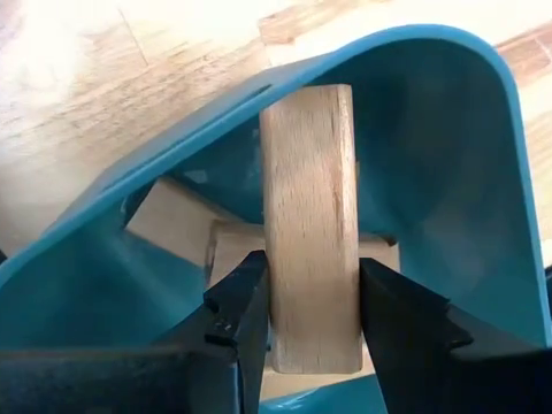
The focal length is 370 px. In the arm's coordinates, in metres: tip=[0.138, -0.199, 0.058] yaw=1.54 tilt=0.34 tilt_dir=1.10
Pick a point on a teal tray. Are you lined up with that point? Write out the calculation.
Teal tray: at (461, 173)
Spot straight below the gripper: (314, 275)
Gap right in the picture: about 0.052 m
Gap up in the picture: about 0.023 m
Picture right, in the arm's axes = (cos(yaw), sin(yaw)) = (cos(1.54), sin(1.54)) = (0.031, 1.000)
Picture up, in the arm's axes = (-sin(yaw), cos(yaw)) = (-1.000, 0.031)
Move = gap right * picture right + gap up * picture up = 0.052 * (0.031, 1.000) + 0.023 * (-1.000, 0.031) = (-0.021, 0.053) m
Goal = tip + move = (0.138, -0.199) + (-0.021, 0.053) = (0.117, -0.146) m
Distance to move = sqrt((-0.021)^2 + 0.053^2) = 0.057 m
Lined up (within 0.02 m)? 0.057 >= 0.02, so no
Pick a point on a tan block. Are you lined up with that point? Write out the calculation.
Tan block: at (309, 219)
Spot straight below the gripper: (314, 275)
Gap right in the picture: about -0.005 m
Gap up in the picture: about 0.022 m
Picture right, in the arm's axes = (cos(yaw), sin(yaw)) = (cos(1.54), sin(1.54)) = (0.031, 1.000)
Picture up, in the arm's axes = (-sin(yaw), cos(yaw)) = (-1.000, 0.031)
Move = gap right * picture right + gap up * picture up = -0.005 * (0.031, 1.000) + 0.022 * (-1.000, 0.031) = (-0.022, -0.004) m
Goal = tip + move = (0.138, -0.199) + (-0.022, -0.004) = (0.116, -0.203) m
Distance to move = sqrt((-0.022)^2 + (-0.004)^2) = 0.022 m
Lined up (within 0.02 m)? 0.022 >= 0.02, so no
